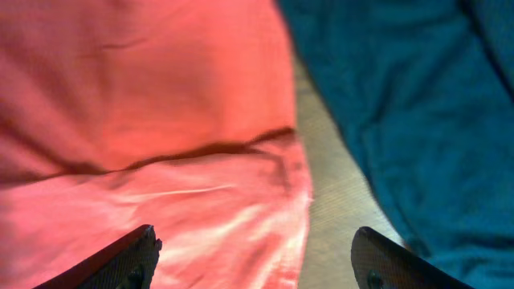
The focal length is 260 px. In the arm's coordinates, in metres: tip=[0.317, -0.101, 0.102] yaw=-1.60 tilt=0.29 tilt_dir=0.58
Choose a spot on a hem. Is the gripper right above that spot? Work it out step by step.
Hem: pixel (297, 200)
Where the gripper would land: (280, 162)
Error right in the image ≈ 0.014 m
Error up in the image ≈ -0.030 m
Image right, in the arm's axes = (cos(yaw), sin(yaw)) = (cos(-1.60), sin(-1.60)) = (-0.029, -1.000)
Image up, in the arm's axes = (-sin(yaw), cos(yaw)) = (1.000, -0.029)
Move = error right × image right + error up × image up = 0.014 × (-0.029, -1.000) + (-0.030) × (1.000, -0.029) = (-0.030, -0.013) m
New position = tip + move = (0.317, -0.101) + (-0.030, -0.013) = (0.287, -0.114) m
Length of the move = √((-0.030)² + (-0.013)²) = 0.033 m
Lined up (within 0.02 m)? 0.033 ≥ 0.02, so no
